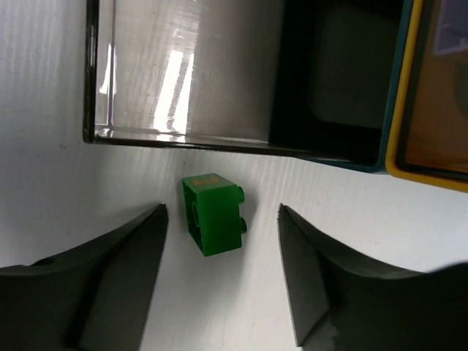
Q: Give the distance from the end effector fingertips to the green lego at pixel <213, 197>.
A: 2.4 cm
